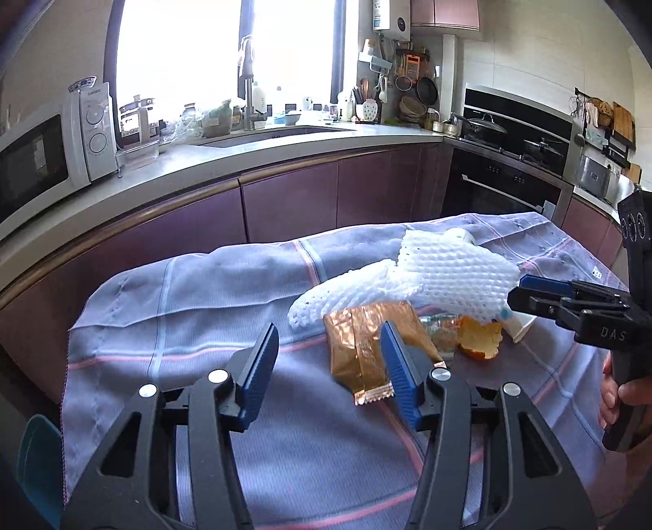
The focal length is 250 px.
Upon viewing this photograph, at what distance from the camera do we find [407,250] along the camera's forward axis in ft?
0.71

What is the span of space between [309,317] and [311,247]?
0.383 feet

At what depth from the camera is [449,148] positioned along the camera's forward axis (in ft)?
4.41

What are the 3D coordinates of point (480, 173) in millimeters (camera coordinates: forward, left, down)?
(1285, -947, -558)

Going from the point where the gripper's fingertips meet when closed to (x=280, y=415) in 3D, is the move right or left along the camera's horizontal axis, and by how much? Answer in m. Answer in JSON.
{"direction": "left", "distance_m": 0.033}

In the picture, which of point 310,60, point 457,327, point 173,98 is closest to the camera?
point 457,327

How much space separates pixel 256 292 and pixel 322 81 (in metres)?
1.63

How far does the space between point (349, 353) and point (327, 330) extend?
3.1 centimetres

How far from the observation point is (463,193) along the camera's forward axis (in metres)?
1.41

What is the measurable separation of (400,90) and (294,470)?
86.43 inches

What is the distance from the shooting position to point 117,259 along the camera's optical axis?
346mm

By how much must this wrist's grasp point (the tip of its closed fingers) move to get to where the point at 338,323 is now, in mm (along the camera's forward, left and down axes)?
(60, -8, 12)

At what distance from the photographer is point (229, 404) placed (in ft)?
0.22

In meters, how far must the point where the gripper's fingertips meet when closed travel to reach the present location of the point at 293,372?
0.07

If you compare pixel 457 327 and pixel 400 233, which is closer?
pixel 457 327

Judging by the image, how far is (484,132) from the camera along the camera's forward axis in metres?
1.24

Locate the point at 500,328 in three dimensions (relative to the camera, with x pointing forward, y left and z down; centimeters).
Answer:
(19.7, -16.8, 6.4)

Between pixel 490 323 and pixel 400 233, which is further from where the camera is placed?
pixel 400 233

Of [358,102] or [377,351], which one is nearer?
[377,351]

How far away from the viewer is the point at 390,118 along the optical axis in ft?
5.42

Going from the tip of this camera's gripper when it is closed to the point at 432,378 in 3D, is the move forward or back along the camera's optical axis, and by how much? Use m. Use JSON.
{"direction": "back", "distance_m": 0.056}

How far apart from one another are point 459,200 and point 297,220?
4.106ft

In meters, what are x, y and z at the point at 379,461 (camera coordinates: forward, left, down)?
(0.121, -0.033, 0.126)

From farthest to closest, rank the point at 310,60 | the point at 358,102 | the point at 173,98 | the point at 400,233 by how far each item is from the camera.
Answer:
the point at 358,102 > the point at 310,60 > the point at 173,98 > the point at 400,233

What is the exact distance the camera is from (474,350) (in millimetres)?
184

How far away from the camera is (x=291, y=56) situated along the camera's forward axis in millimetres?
1071

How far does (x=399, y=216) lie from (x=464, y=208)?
590 mm
